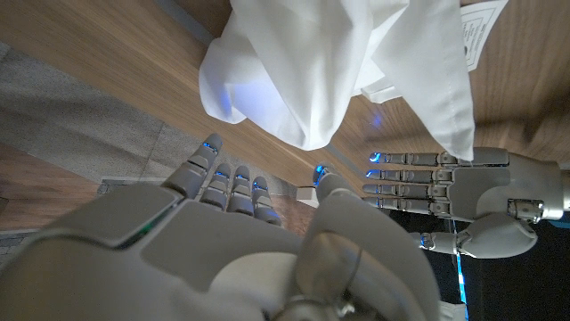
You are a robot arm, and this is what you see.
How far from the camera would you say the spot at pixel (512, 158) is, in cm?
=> The spot at pixel (512, 158) sits 26cm from the camera.
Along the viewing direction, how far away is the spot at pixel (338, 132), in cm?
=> In camera coordinates, the spot at pixel (338, 132) has a depth of 35cm.
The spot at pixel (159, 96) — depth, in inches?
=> The distance from the camera to the spot at pixel (159, 96) is 13in.
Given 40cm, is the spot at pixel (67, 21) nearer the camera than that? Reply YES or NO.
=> YES
